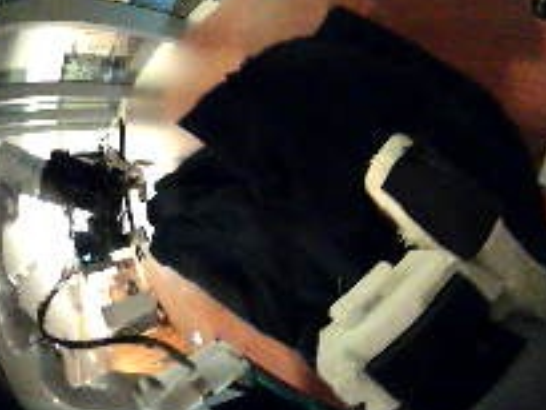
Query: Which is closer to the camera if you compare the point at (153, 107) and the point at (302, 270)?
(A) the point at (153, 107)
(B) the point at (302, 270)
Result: B
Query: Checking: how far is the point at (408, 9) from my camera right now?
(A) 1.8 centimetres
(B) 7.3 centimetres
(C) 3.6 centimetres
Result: B
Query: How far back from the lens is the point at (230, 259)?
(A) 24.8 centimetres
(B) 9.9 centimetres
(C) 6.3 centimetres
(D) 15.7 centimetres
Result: A
